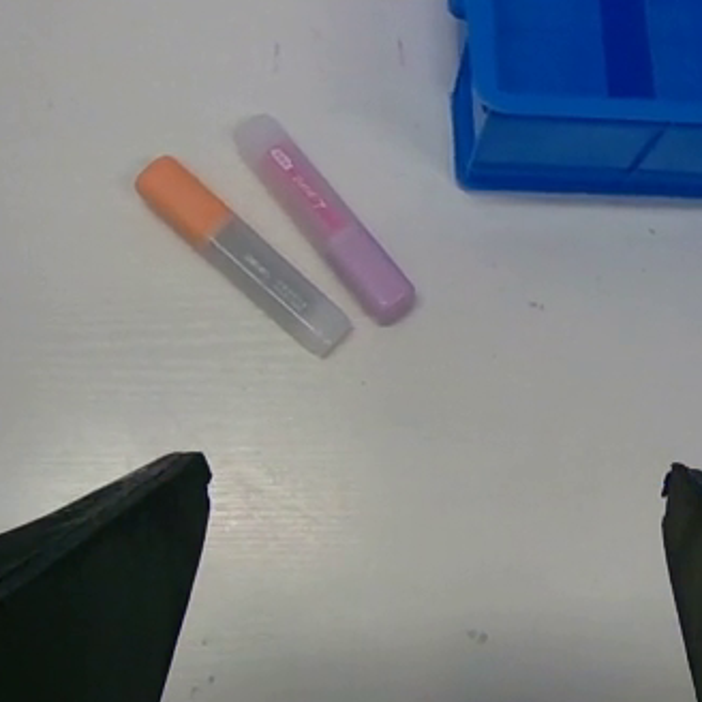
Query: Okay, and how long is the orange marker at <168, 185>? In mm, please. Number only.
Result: 118
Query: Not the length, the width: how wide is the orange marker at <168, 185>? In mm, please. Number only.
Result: 25
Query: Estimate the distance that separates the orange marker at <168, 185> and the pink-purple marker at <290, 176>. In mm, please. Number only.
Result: 55
